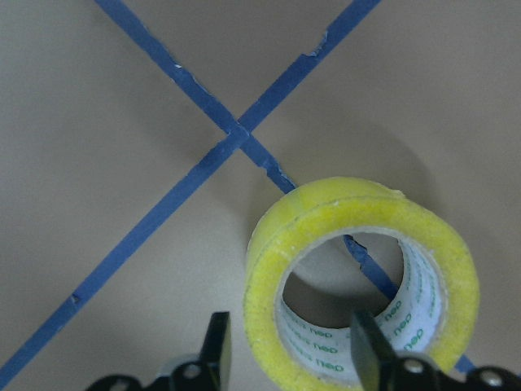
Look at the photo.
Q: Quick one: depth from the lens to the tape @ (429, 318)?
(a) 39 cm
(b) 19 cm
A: (b)
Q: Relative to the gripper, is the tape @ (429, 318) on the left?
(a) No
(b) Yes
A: (a)
